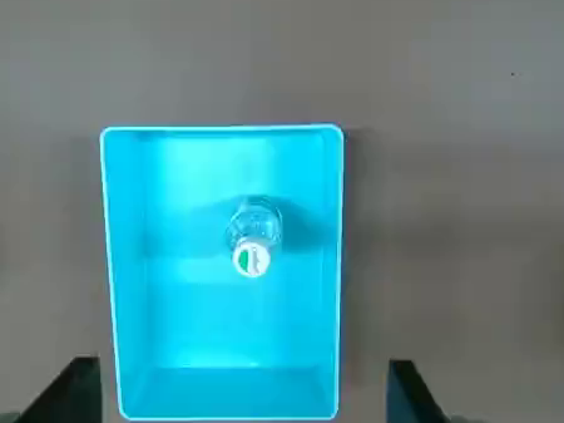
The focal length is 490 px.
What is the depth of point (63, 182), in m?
0.590
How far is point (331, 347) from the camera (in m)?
0.548
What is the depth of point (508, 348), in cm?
62.8
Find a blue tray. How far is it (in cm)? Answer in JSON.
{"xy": [216, 343], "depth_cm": 62.6}
